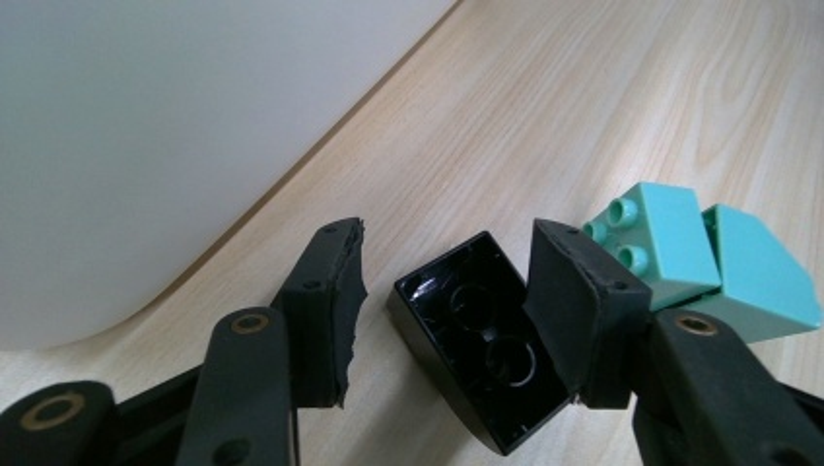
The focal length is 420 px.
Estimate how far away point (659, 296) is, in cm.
12.4
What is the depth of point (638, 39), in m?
0.208
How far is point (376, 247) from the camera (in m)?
0.137
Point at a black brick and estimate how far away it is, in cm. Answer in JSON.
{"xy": [477, 340], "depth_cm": 9.7}
